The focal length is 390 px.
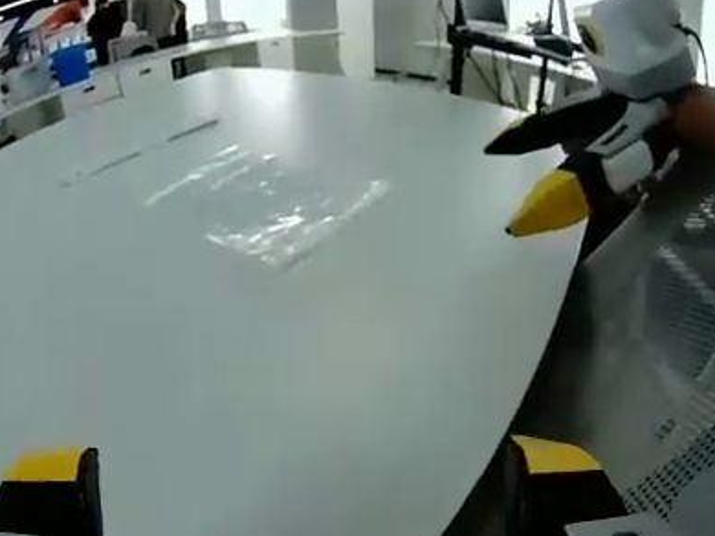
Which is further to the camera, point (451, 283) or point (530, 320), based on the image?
point (451, 283)

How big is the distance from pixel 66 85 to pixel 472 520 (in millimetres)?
2992

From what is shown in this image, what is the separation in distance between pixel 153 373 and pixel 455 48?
1.021 metres

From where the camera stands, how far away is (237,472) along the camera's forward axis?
16.1 cm

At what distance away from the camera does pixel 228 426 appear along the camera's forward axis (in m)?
0.181

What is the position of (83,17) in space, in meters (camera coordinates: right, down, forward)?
(-3.941, -3.877, 3.842)

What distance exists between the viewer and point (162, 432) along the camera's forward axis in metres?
0.173

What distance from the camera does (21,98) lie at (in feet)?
5.612

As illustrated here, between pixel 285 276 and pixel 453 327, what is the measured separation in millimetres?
126

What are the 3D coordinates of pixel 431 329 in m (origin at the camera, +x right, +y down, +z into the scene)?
(0.048, 0.039, 0.244)

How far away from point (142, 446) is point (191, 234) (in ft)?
0.683

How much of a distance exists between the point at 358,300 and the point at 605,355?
0.170 meters

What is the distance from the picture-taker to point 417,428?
0.187 metres

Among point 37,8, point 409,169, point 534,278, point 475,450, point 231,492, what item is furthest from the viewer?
point 37,8

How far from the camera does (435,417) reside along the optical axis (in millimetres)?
192

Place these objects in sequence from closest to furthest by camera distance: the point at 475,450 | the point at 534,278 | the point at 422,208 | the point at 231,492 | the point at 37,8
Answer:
the point at 231,492 < the point at 475,450 < the point at 534,278 < the point at 422,208 < the point at 37,8

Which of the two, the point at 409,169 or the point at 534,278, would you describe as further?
the point at 409,169

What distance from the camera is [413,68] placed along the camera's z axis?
4.402m

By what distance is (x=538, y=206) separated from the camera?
0.641 feet

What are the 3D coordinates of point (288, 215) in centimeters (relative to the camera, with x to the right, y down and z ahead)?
(-6.3, -4.8, 35.3)

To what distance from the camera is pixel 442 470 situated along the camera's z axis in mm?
167

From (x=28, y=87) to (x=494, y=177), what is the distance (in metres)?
2.923

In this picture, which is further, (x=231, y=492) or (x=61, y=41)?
(x=61, y=41)
